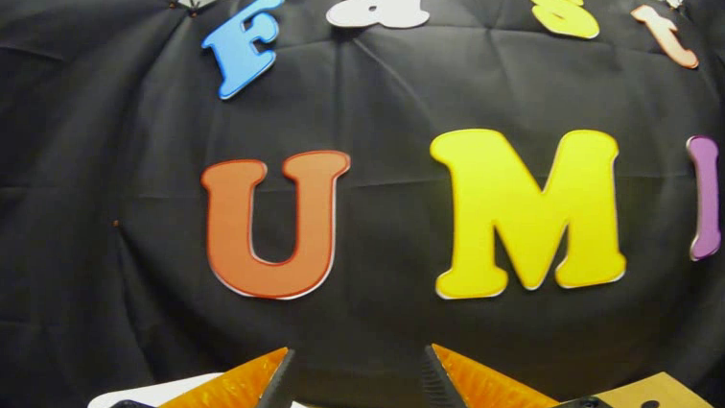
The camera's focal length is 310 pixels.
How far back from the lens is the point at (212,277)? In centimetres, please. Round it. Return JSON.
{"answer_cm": 54}

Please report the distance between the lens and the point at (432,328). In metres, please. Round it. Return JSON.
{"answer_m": 0.44}

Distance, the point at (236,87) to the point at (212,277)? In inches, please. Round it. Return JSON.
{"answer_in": 18}

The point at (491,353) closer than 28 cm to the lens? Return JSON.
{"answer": false}

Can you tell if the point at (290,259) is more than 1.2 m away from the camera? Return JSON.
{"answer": false}

